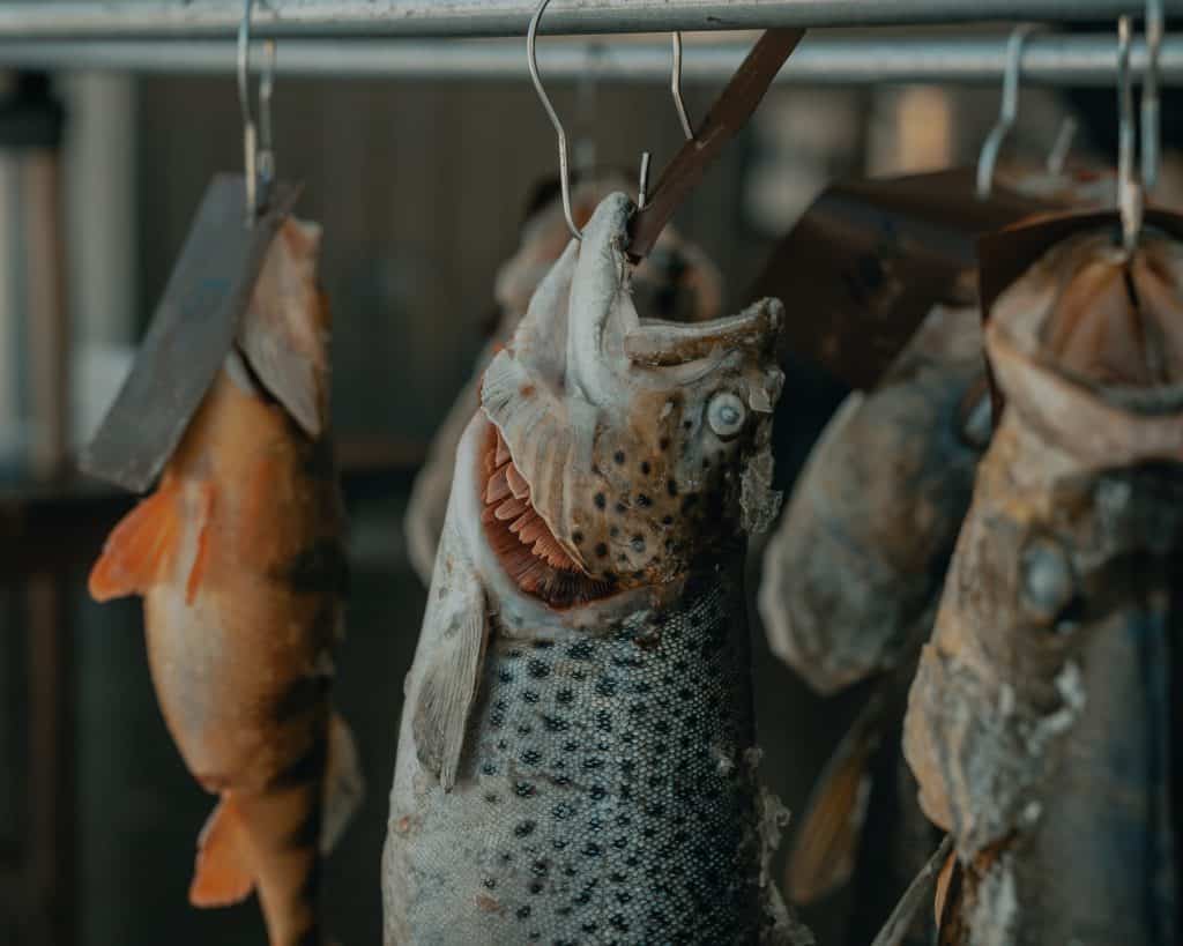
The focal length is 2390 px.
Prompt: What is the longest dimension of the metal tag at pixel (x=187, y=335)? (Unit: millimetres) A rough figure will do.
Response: 137 mm

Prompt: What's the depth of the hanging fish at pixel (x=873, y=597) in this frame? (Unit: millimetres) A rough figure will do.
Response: 1129 mm

